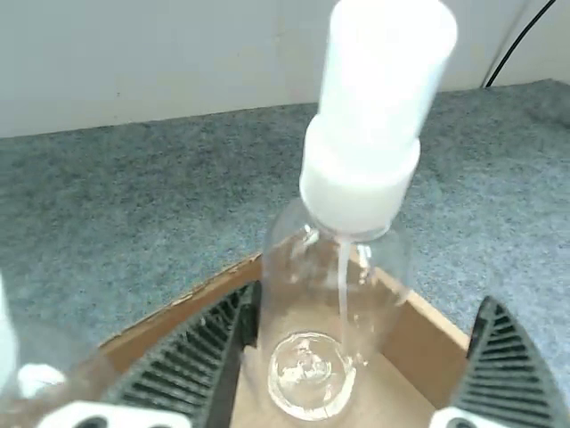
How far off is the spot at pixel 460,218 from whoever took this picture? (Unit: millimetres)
Around 249 mm.
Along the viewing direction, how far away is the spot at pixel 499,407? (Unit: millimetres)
Estimated at 78 mm.
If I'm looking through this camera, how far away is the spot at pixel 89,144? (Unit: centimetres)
The depth is 27.0 cm.
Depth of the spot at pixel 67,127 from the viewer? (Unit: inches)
Its depth is about 10.9 in.
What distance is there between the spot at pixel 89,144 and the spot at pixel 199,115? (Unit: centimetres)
About 7.9 cm.
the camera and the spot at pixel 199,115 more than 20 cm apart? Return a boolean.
true
